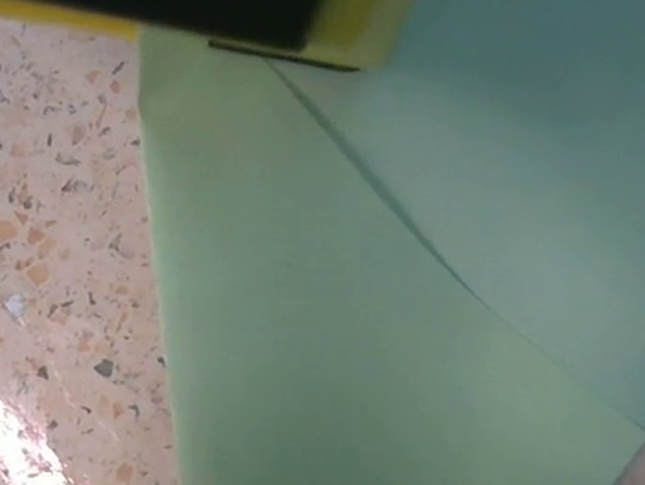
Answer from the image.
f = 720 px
range to the folded paper near [320, 407]: 10.7 cm
the folded paper near [320, 407] / the spot at [201, 156] distance: 4.4 cm
lens-to-spot at [623, 57] distance: 11.3 cm
camera range to the spot at [205, 308]: 11.2 cm
the spot at [640, 32] depth: 11.3 cm
lens-to-spot at [201, 156] distance: 11.7 cm
estimated depth of the spot at [159, 337]: 11.5 cm
the spot at [327, 410] depth (from camera): 10.7 cm
